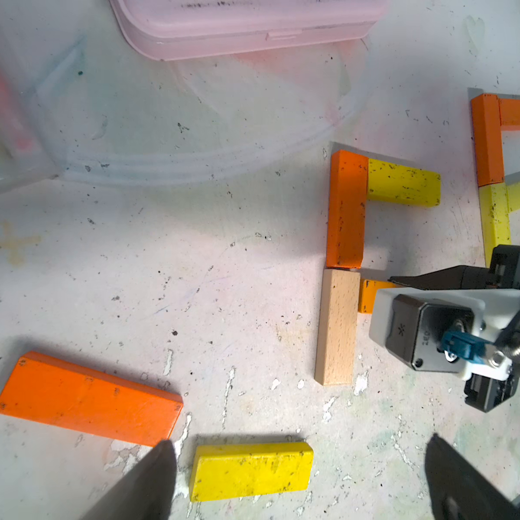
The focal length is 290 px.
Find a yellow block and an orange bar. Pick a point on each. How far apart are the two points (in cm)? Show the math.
Yellow block: at (235, 470), depth ≈ 20.6 cm
Orange bar: at (484, 103), depth ≈ 31.2 cm
Offset in the image plane ≈ 38.7 cm
Depth offset = 31.2 - 20.6 = 10.6 cm
Total distance = √(offset in the image plane² + depth offset²) = √(38.7² + 10.6²) = 40.1 cm
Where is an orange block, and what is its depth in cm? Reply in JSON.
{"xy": [53, 392], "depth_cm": 15.8}
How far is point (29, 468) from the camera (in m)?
0.165
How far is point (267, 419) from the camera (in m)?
0.228
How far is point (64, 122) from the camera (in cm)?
16.4
